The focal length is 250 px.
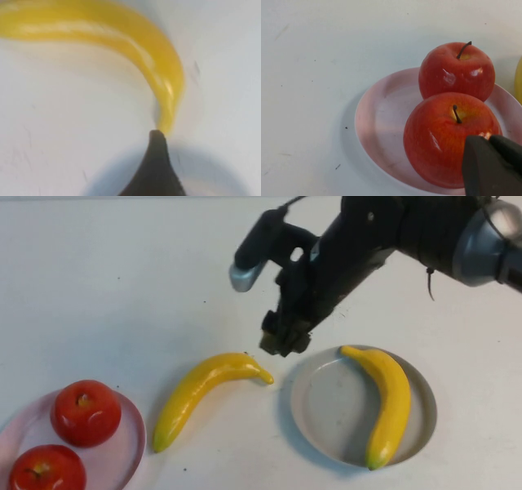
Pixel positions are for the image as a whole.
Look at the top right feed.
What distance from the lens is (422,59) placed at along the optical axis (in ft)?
1.25

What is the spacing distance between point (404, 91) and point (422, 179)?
126 millimetres

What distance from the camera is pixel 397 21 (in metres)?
0.47

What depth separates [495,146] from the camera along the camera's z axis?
0.10 meters

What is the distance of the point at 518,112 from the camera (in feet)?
0.92

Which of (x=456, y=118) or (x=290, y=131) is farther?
(x=290, y=131)

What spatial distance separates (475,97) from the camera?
24.5cm

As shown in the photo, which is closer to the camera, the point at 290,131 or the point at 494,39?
the point at 290,131

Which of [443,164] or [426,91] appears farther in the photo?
[426,91]

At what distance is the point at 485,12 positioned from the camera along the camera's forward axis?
51.0 cm

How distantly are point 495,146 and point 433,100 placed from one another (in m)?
0.10

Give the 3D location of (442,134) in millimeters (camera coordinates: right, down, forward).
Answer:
(38, 22, 179)

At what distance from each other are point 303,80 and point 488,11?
39.7cm

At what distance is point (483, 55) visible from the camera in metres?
0.25

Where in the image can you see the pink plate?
(379, 122)

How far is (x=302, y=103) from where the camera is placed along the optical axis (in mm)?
307

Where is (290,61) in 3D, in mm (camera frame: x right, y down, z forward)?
(-149, -63, 372)
